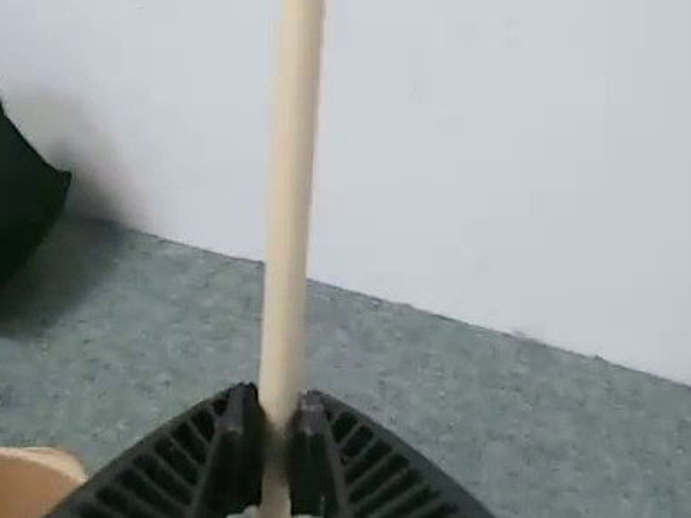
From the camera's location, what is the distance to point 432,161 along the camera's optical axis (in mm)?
530

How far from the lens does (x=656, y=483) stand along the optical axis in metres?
0.44

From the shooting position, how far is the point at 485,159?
51.2 cm

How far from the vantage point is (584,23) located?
44.5 centimetres

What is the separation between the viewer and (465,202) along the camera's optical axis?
1.751 ft

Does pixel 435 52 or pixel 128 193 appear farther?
pixel 128 193

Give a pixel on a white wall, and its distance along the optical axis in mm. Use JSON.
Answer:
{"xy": [603, 53], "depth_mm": 448}

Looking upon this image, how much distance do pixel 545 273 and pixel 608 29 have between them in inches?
6.47

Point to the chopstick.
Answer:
[288,140]

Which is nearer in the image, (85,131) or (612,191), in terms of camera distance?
(612,191)

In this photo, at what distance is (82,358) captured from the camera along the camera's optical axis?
53.9cm

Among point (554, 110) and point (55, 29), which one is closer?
point (554, 110)

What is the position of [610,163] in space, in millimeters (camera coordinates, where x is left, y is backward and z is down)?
(-158, -477, -57)

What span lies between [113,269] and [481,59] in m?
0.33

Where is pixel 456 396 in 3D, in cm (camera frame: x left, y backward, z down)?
(-7.0, -50.7, 8.7)

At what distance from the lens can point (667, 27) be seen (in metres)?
0.43

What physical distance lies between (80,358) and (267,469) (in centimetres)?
44.4

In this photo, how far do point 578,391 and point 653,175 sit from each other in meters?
0.14

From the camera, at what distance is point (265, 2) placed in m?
0.53
